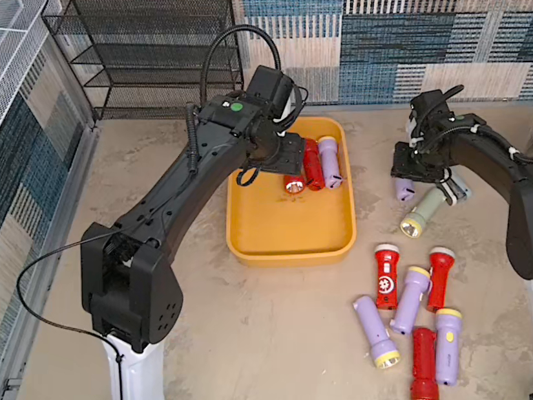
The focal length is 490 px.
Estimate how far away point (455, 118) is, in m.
0.807
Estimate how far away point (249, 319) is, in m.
0.897
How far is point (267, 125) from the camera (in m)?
0.660
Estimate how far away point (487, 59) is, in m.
1.165
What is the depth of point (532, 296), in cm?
64.3
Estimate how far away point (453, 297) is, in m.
0.919
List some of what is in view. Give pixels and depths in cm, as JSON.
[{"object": "purple flashlight", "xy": [449, 322], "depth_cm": 84.4}, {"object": "black mesh shelf rack", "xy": [143, 44], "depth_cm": 111.4}, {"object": "purple flashlight centre cluster", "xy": [416, 283], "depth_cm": 89.8}, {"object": "purple flashlight", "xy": [369, 320], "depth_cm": 86.5}, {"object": "red flashlight", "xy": [440, 261], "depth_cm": 92.6}, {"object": "red flashlight white logo", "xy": [386, 257], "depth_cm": 93.4}]
